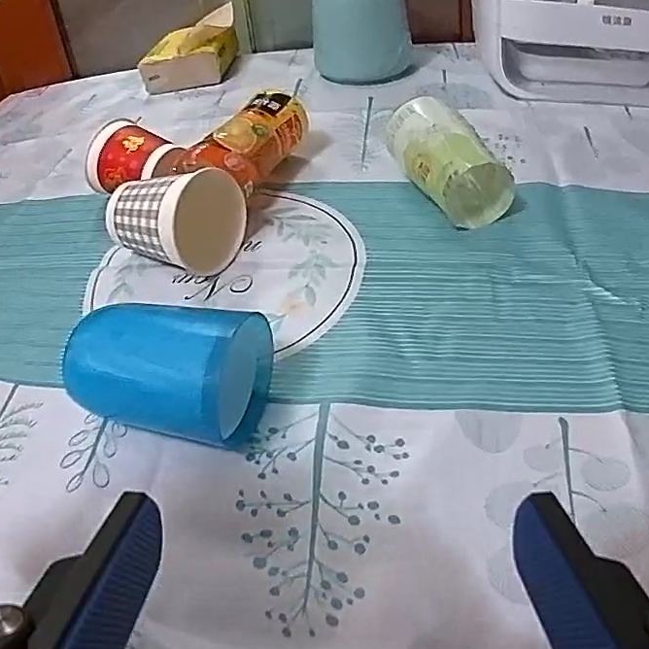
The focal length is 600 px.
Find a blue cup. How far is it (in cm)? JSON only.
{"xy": [187, 372], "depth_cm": 27.1}
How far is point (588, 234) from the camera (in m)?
0.40
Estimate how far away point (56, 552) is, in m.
0.27
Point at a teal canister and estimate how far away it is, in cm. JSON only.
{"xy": [359, 0], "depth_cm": 55.1}
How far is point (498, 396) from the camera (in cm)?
31.1
